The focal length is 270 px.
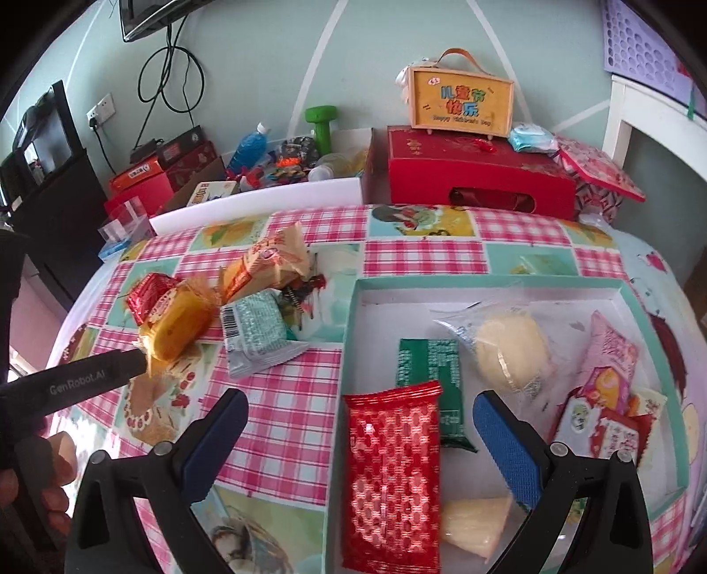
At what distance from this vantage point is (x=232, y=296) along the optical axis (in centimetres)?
24.1

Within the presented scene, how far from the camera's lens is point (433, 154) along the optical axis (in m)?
0.367

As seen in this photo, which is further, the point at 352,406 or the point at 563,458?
the point at 352,406

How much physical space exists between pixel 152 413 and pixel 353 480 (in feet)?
0.664

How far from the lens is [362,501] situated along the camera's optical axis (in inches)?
5.10

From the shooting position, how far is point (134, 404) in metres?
0.197

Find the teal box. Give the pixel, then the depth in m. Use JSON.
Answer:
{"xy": [349, 353], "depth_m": 0.198}

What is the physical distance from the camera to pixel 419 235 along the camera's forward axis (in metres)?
0.282

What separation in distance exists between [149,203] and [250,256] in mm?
518

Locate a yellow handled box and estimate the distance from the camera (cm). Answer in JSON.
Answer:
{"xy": [462, 104], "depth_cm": 38.0}

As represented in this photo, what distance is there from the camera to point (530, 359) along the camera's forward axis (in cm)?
15.3

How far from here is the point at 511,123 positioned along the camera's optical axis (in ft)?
1.246

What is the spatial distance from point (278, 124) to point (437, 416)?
69.1 centimetres

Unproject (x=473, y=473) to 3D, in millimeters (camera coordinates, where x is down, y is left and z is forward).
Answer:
(107, -76, 144)

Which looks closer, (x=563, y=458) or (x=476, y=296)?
(x=563, y=458)

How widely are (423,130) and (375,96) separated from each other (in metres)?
0.142

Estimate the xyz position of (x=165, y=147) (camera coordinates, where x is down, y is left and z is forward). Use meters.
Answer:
(-0.377, 0.441, 0.421)

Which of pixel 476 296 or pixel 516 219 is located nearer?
pixel 476 296

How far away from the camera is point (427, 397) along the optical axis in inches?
5.67
